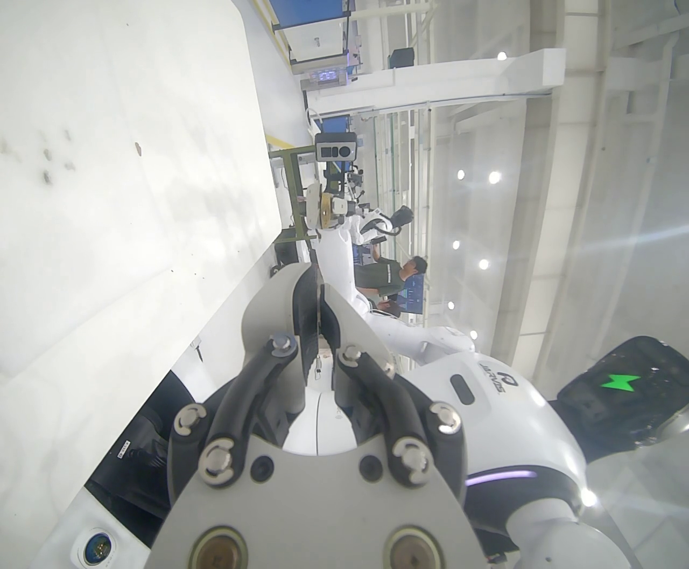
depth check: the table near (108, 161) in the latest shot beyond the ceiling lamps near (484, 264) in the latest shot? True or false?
false
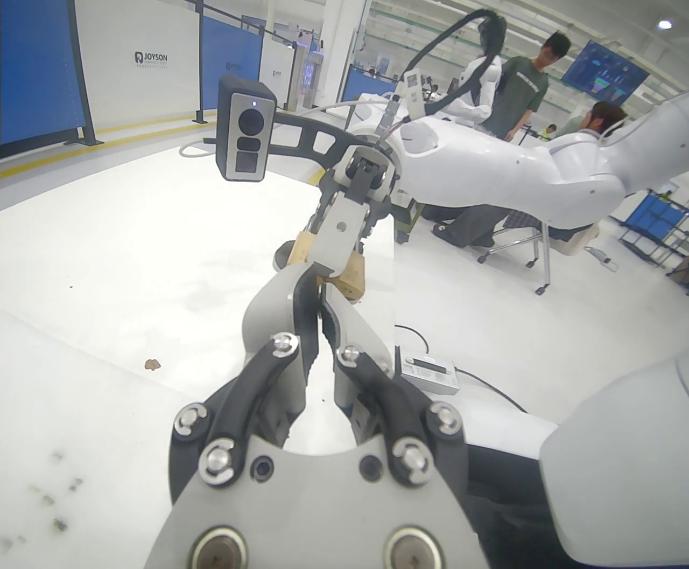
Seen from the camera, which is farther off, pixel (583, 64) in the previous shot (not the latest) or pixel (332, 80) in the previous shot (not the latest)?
pixel (332, 80) in the previous shot (not the latest)
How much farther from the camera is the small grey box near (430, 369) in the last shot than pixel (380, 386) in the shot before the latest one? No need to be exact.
0.97 meters
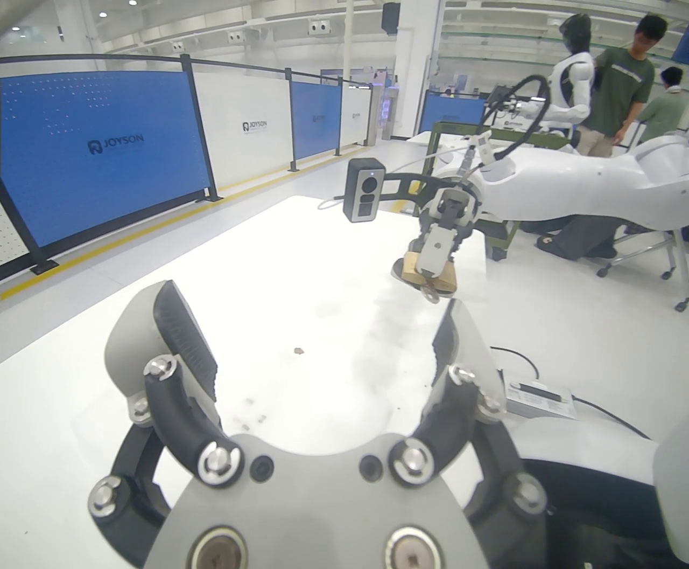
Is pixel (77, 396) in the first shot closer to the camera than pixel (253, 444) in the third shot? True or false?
false
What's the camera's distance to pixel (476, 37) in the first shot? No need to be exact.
roughly 3.73 meters
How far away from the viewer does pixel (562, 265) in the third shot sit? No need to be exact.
roughly 1.86 meters
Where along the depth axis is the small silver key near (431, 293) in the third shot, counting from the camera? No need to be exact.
roughly 0.22 meters
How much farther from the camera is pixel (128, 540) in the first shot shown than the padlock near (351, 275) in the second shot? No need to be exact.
0.29 meters
